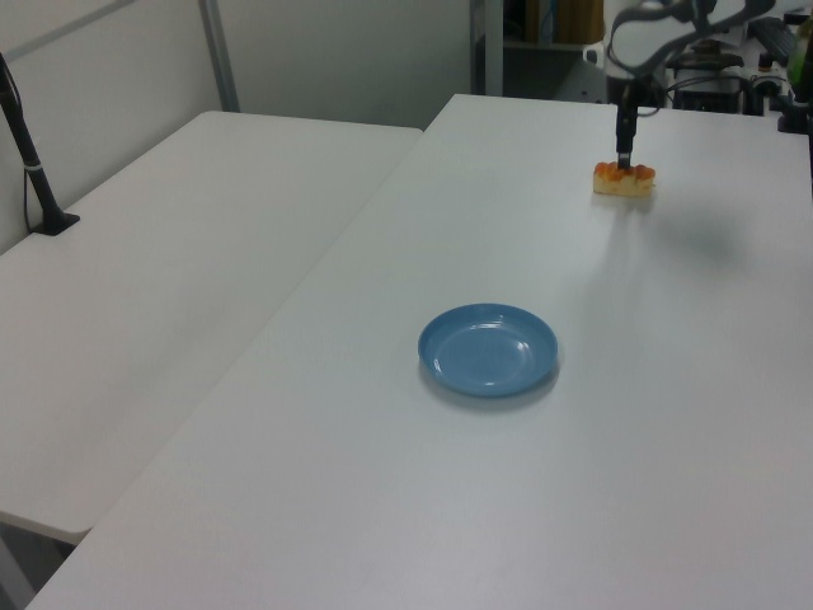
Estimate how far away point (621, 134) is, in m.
1.34
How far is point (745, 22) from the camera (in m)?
1.05
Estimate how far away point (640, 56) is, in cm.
115.2
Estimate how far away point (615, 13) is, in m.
1.25
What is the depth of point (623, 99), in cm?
133.8
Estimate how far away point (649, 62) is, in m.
1.16
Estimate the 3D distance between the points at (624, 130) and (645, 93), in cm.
7.2
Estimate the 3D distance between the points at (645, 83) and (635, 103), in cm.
3.7
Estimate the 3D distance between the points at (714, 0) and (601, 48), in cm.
29.0
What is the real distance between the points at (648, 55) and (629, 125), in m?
0.20
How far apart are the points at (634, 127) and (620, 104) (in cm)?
5.3
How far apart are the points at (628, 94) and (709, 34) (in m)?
0.26
